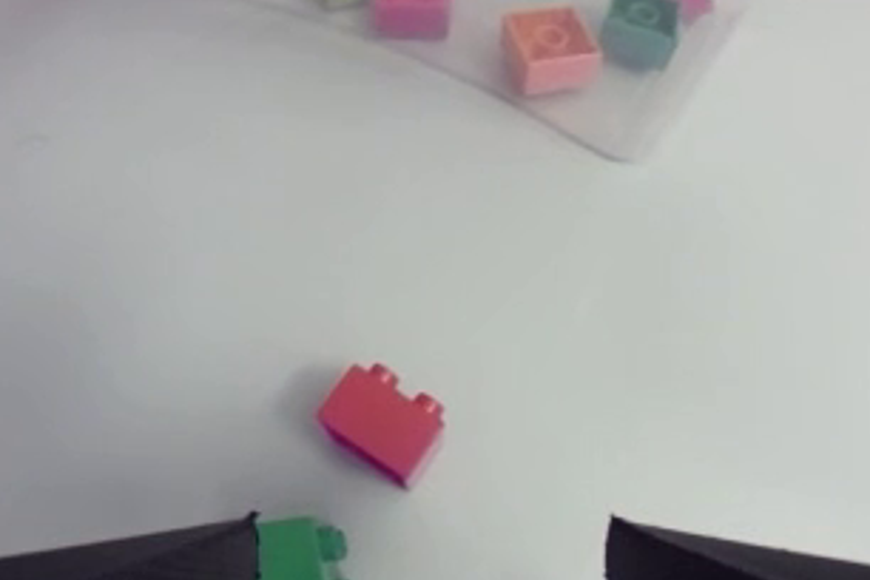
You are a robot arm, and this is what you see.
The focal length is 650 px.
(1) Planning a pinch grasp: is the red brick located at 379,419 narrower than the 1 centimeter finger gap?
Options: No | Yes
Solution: No
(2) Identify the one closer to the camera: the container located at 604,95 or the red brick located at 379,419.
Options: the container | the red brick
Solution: the red brick
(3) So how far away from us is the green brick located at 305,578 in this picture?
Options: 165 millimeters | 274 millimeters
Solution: 165 millimeters
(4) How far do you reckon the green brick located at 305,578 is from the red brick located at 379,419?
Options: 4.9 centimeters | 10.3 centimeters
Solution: 4.9 centimeters
